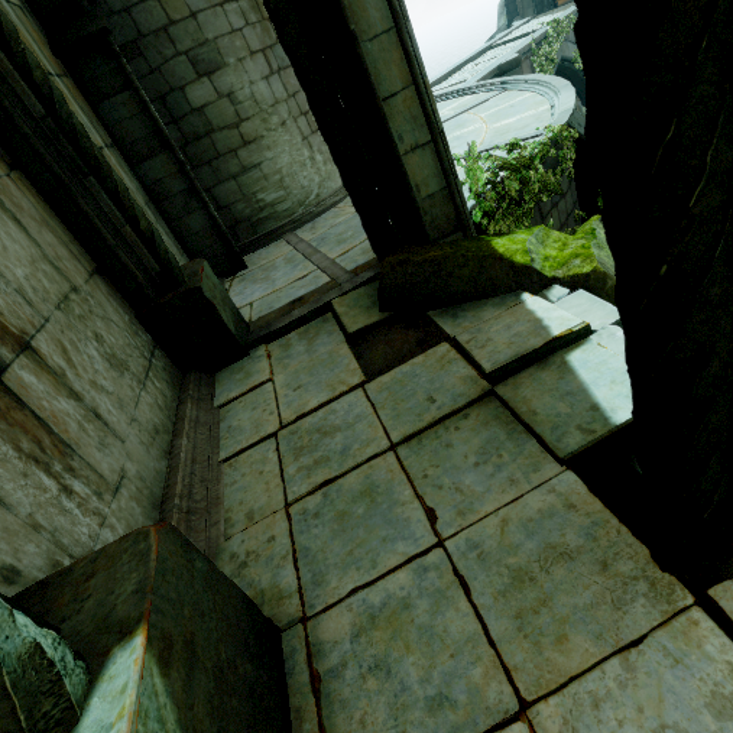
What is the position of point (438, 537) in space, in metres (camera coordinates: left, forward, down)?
(-0.39, 2.51, 0.90)

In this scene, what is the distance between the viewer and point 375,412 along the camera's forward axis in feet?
11.4

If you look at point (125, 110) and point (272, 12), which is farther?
point (125, 110)

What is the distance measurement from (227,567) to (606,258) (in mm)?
4040

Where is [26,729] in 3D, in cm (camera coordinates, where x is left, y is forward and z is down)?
(88, 130, 94)

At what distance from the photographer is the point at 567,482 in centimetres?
243

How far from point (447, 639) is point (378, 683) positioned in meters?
0.35

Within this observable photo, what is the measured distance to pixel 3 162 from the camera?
3.63 meters

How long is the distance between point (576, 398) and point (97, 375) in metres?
3.27

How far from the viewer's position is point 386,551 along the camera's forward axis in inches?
102

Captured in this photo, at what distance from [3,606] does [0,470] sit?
1157 mm

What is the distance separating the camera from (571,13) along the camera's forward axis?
16834 mm

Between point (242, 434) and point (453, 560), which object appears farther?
point (242, 434)

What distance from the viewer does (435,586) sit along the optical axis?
2.33 meters

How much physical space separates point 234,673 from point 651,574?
1.75 meters

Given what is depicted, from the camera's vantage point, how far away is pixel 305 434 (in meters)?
3.63

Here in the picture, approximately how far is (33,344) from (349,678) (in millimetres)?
2594

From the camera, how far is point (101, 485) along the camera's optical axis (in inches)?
113

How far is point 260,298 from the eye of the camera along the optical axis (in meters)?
6.60

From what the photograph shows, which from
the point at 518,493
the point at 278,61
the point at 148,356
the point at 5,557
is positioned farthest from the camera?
the point at 278,61

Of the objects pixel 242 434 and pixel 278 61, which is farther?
pixel 278 61

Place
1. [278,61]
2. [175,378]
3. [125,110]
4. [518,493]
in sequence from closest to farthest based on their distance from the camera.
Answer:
[518,493] < [175,378] < [125,110] < [278,61]

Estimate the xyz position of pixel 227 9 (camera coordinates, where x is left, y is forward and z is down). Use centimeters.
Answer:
(224, 726, -580)
